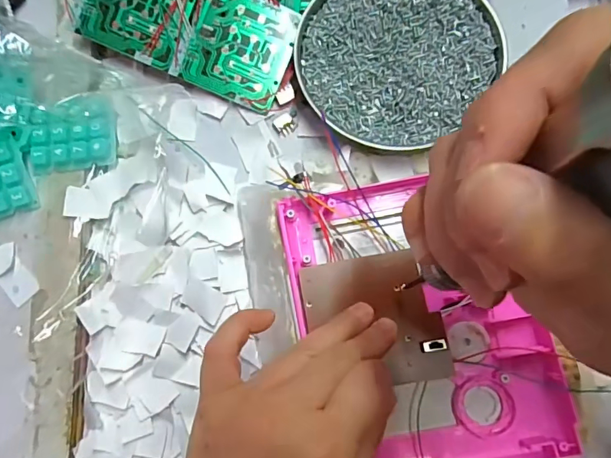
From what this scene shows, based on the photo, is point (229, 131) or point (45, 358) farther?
point (229, 131)

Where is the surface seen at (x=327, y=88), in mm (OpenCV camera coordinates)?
(14, -96, 316)

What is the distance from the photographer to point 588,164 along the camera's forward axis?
99 mm

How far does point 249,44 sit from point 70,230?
0.17m

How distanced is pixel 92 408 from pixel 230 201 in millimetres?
157

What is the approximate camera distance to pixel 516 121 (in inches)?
4.12

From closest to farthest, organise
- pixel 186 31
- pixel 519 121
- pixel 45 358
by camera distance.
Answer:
pixel 519 121
pixel 45 358
pixel 186 31

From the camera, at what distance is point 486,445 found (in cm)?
25.7

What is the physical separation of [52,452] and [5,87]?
0.760 ft

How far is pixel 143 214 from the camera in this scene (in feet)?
1.01

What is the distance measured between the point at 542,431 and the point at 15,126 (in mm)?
363

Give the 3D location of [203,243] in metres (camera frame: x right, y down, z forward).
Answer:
(-0.068, 0.010, 0.301)

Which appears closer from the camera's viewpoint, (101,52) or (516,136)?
(516,136)

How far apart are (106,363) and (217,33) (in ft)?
0.76

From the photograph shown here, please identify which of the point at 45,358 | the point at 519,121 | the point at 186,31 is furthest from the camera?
the point at 186,31

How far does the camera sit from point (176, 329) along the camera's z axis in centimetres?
29.1

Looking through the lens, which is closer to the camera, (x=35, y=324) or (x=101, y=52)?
(x=35, y=324)

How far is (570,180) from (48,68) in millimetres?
312

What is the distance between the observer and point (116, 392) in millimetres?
282

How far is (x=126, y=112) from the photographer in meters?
0.32

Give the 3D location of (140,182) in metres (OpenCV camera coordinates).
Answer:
(-0.114, -0.032, 0.312)

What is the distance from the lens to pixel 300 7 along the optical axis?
0.32 meters

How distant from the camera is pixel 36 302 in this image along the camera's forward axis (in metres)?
0.29
